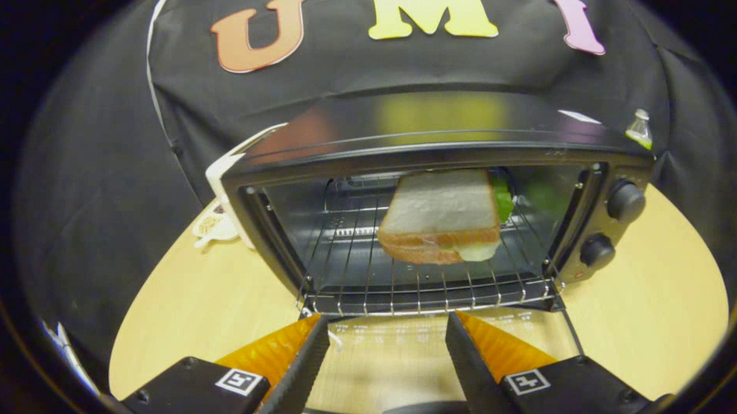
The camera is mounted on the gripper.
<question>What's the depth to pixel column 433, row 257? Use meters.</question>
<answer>0.194 m</answer>
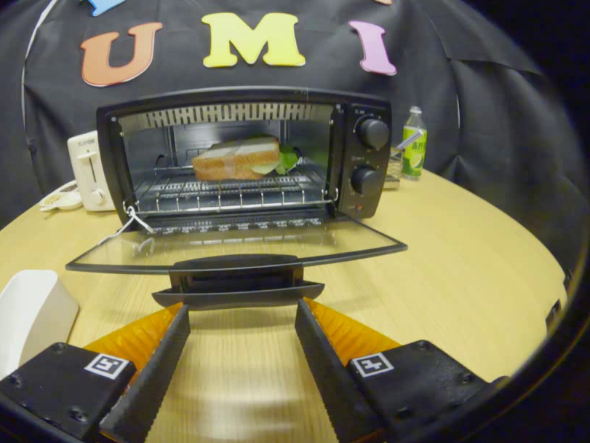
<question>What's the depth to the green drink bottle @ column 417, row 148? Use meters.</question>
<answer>0.498 m</answer>
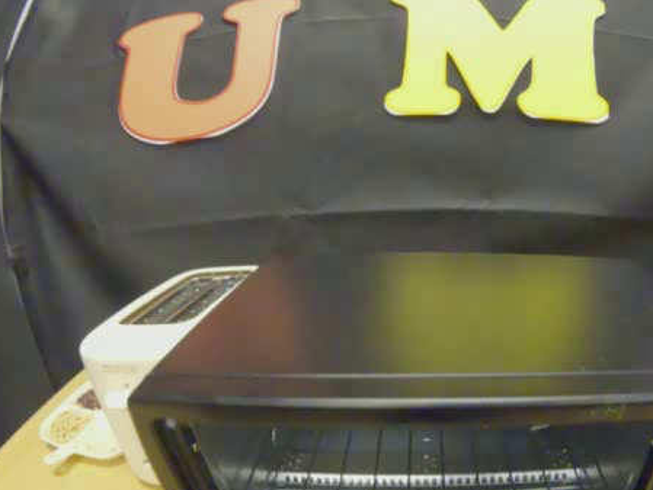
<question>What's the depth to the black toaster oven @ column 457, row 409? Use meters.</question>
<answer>0.168 m</answer>
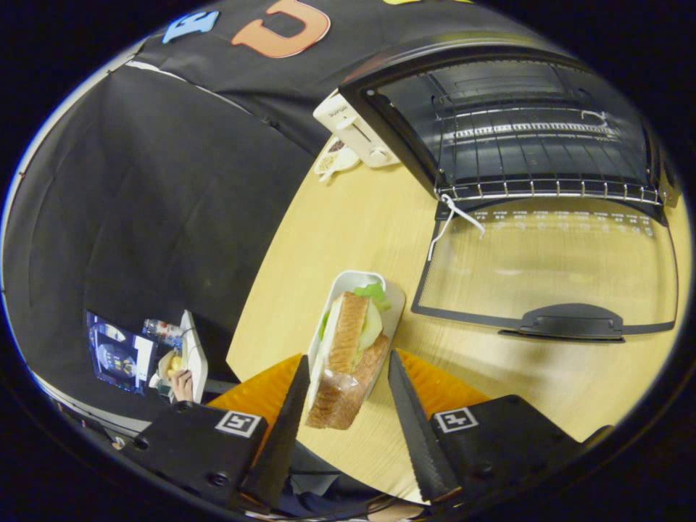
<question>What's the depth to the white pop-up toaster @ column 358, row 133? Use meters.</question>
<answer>0.305 m</answer>
